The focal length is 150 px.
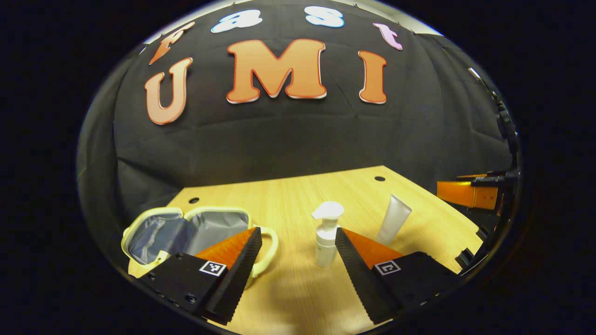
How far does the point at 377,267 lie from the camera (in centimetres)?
6.3

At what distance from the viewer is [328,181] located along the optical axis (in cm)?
65.4

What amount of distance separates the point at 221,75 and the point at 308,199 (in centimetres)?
64.7

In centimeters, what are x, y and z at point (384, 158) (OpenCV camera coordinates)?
(48.6, -7.8, 73.0)

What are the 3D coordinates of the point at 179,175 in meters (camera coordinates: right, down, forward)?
(-0.582, 0.027, 0.568)

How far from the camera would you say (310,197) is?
553mm

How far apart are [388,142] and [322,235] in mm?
718

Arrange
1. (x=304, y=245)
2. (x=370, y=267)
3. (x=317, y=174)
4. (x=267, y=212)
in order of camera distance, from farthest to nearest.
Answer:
1. (x=317, y=174)
2. (x=267, y=212)
3. (x=304, y=245)
4. (x=370, y=267)

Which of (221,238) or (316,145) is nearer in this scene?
(221,238)

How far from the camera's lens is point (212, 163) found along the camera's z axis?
583 millimetres

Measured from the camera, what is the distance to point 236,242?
0.108 m

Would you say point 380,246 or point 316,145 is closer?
point 380,246

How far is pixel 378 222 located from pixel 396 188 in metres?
0.260

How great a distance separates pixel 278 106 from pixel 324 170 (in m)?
0.397

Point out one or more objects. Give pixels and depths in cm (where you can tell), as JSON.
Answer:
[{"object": "white tube", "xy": [394, 218]}, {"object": "white pump bottle", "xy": [326, 235], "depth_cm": 20.8}, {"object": "wooden table", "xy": [288, 195], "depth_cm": 58.5}, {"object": "small pale-yellow suitcase", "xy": [186, 228], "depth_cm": 31.1}]

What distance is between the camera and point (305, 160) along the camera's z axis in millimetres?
663

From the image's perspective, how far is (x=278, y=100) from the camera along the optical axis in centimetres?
51.3

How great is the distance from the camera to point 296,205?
1.693 feet
